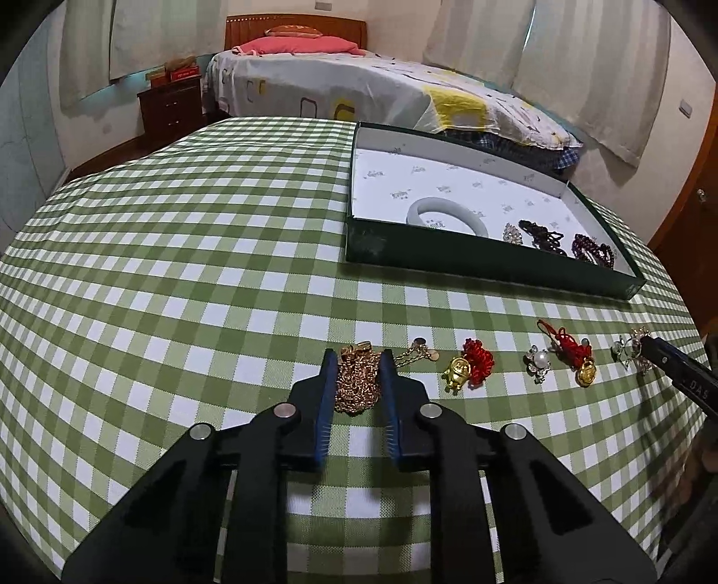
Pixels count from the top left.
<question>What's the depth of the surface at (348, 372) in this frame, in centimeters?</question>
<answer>~12.8 cm</answer>
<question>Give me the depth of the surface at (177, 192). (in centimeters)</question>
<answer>~21.3 cm</answer>
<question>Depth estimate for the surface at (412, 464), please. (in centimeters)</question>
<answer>~6.4 cm</answer>
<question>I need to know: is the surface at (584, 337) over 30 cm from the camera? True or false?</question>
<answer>false</answer>
